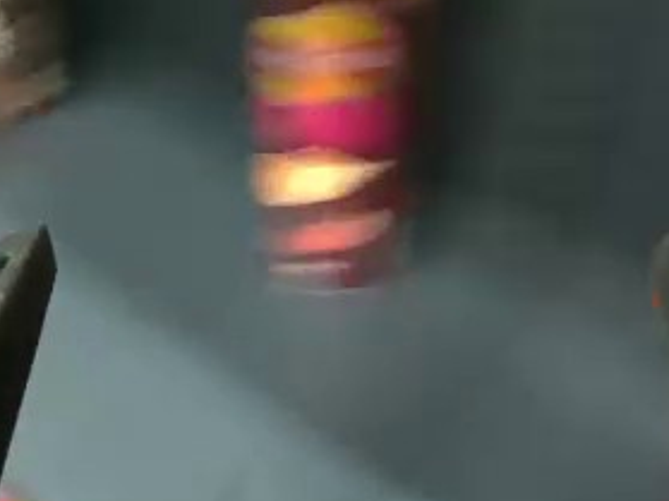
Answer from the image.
pixel (135,27) further than 1 meter from cam no
How far back from the lens is pixel (459,135) (meters)? Just the number. 0.491
What is the true 3D distance from pixel (135,27) to pixel (339,44) (meters)? Just the number. 0.266
From pixel (173,348), how far is pixel (181,408) (meters)? Just the number. 0.045
How far from the camera would you say pixel (339,44) is (meters)? Just the number. 0.394
